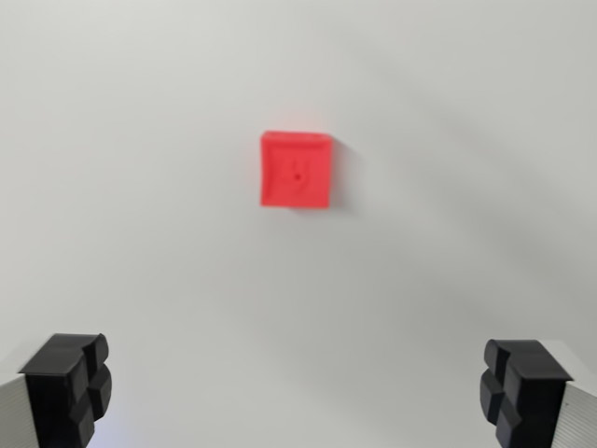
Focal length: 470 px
Report the point-to-point distance between the point at (546, 260) and the point at (25, 49).
A. 13.8 cm
B. 47.3 cm
C. 7.4 cm
D. 25.5 cm
-> B
Tell me the distance from the viewpoint to the point at (546, 260).
A. 42.8 cm
B. 22.3 cm
-> A
In this picture, how far from the camera is the point at (507, 209)?
A. 41.5 cm
B. 20.3 cm
-> A
The point at (466, 204) is how far from the camera?
A. 20.0 cm
B. 9.7 cm
C. 41.3 cm
-> C
What depth does the camera see the point at (157, 162) at?
A. 251.0 cm
B. 40.1 cm
C. 73.9 cm
D. 136.2 cm
-> B
I want to know how far the point at (242, 133) is from the camera.
A. 39.5 cm
B. 26.5 cm
-> A
please estimate depth for the point at (57, 265)
A. 42.5 cm
B. 29.6 cm
-> A
